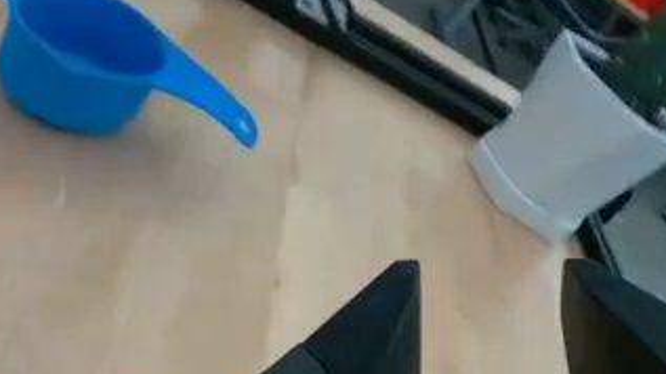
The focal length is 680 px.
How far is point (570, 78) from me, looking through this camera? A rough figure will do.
52 cm

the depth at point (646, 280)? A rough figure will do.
266 cm

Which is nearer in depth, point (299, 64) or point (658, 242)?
point (299, 64)

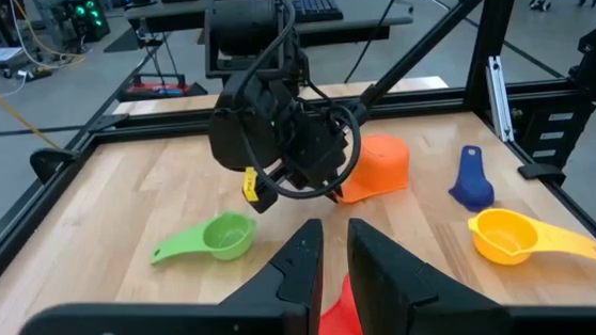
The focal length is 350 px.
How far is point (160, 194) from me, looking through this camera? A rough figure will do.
53 cm

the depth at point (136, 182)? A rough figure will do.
56 cm

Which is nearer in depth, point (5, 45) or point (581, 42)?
point (581, 42)

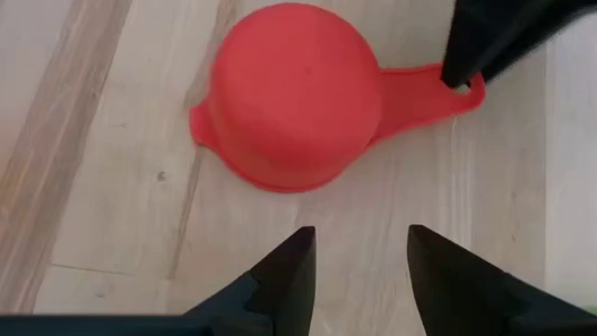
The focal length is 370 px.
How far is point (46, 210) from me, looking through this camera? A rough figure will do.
15 cm

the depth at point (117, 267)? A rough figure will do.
15 cm

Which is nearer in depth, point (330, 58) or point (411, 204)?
point (330, 58)

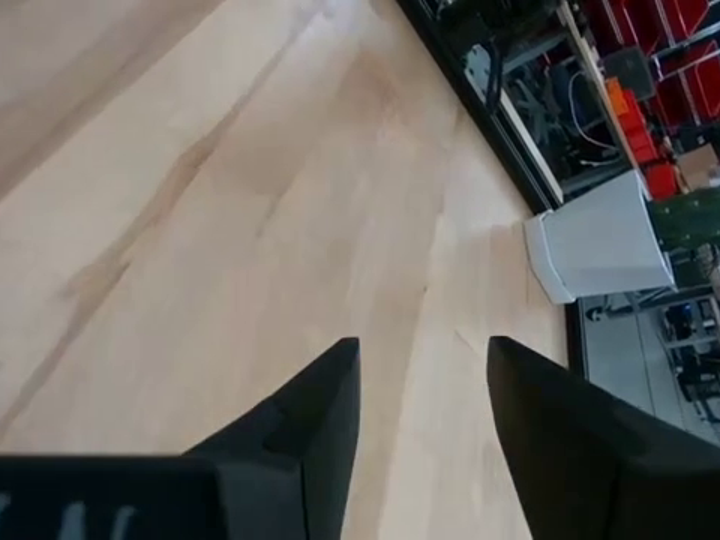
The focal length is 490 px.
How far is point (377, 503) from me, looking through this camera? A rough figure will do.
26 cm

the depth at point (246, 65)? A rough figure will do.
29 cm

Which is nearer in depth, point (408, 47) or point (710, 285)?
point (408, 47)

